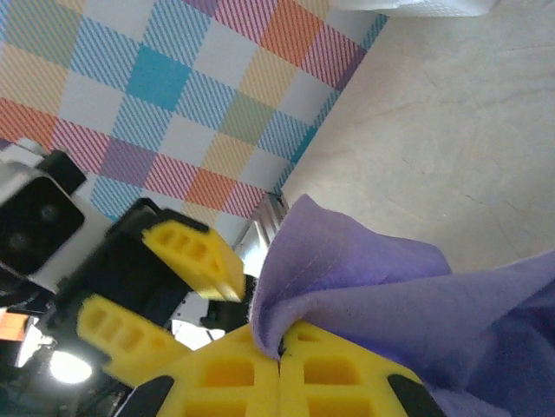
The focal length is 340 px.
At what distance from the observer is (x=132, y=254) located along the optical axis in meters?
0.202

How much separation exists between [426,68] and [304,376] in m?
0.490

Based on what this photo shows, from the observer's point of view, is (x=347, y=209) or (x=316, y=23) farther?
(x=316, y=23)

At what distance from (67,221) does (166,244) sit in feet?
0.171

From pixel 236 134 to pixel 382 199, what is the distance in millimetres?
339

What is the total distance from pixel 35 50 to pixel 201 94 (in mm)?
258

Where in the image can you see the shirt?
(381, 278)

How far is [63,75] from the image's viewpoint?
546 mm

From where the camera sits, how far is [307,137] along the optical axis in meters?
0.722

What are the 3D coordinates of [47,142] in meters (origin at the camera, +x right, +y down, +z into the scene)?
(-0.401, -0.118, 0.598)

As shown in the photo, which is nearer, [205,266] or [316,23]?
[205,266]

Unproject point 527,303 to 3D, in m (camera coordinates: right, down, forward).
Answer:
(0.168, 0.062, 0.224)

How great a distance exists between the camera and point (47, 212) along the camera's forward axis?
6.56 inches

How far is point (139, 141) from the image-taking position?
0.638 m

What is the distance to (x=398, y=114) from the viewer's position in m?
0.477

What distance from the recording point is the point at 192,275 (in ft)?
0.625

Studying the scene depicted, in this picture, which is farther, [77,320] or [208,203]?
[208,203]

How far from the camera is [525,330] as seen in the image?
0.734 feet
